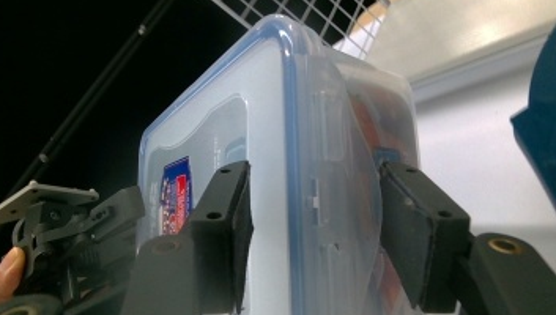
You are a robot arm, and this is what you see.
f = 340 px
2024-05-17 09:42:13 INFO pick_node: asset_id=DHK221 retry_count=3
Give me the depth of the container at <307, 114>. Measure in centimetres. Relative to the camera, the container at <307, 114> sits at a depth of 10.0 cm.
Estimate the distance between the camera and the point at <35, 77>. Measure in centimetres. From the lens, the point at <35, 77> is about 105.6 cm away.
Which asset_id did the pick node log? The logged asset_id is DHK221.
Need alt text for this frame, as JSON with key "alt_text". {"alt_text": "Clear plastic container between the dark jaws of a gripper, seen from a wrist-mounted camera"}
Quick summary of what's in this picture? A gripper's dark jaws are on either side of a translucent plastic container with a lid and a label, with part of a wire grid behind it and fingertips at the left edge.
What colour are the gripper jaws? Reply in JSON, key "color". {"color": "black"}
the depth at the point at <426, 284>, in centimetres? The estimated depth of the point at <426, 284> from the camera is 7.5 cm.
